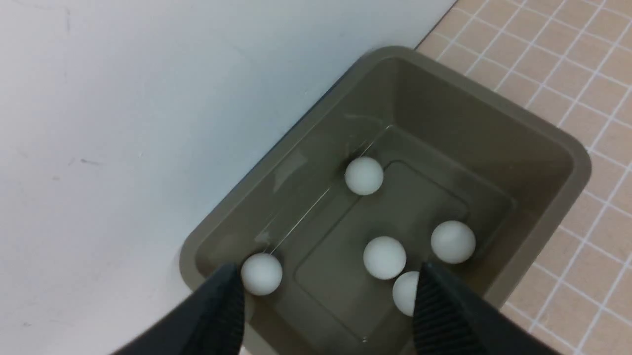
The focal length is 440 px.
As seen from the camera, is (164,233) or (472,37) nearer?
(164,233)

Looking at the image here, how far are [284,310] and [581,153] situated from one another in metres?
0.300

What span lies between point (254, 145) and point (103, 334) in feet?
0.655

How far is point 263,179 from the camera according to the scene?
402 mm

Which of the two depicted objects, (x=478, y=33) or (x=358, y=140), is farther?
(x=478, y=33)

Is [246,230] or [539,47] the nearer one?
[246,230]

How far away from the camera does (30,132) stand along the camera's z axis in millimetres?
222

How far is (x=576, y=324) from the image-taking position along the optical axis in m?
0.400

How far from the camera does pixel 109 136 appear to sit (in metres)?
0.263

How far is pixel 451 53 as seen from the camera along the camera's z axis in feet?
1.808

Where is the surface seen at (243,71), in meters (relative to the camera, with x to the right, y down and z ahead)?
(-0.055, -0.082, 0.328)

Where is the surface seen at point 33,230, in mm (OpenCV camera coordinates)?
(-163, 27, 256)

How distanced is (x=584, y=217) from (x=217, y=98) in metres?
0.368

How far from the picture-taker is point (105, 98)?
0.809 feet

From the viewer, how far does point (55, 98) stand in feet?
0.731

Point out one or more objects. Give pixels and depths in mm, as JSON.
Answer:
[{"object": "box", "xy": [575, 167], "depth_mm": 369}]

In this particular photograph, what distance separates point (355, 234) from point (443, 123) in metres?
0.147

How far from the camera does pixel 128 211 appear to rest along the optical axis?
312mm
